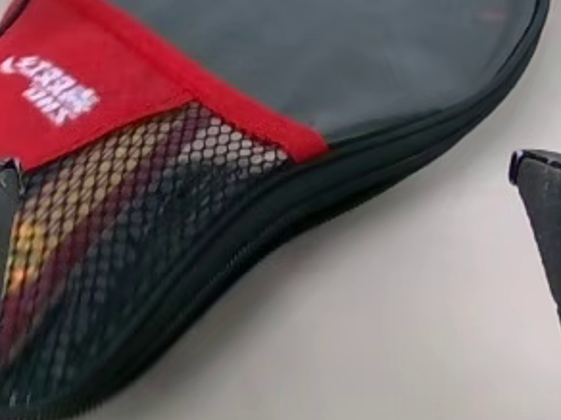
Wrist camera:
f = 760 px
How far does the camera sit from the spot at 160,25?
~239 mm
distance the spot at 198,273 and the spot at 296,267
~38 mm
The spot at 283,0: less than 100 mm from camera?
No
